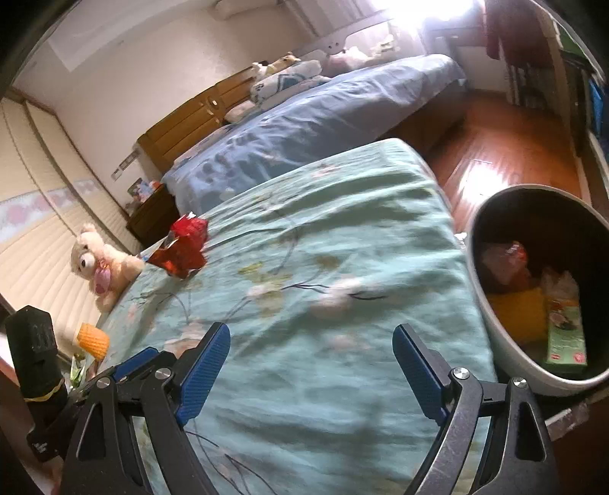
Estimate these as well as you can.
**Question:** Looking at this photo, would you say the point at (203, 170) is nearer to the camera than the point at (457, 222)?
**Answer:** Yes

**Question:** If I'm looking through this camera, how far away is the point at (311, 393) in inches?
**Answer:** The camera is 5.2in from the point at (311, 393).

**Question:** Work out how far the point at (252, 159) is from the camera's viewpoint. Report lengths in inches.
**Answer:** The point at (252, 159) sits about 21.3in away.

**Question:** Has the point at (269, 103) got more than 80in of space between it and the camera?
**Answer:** No

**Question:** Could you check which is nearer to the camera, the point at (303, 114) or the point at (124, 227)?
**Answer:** That's the point at (303, 114).

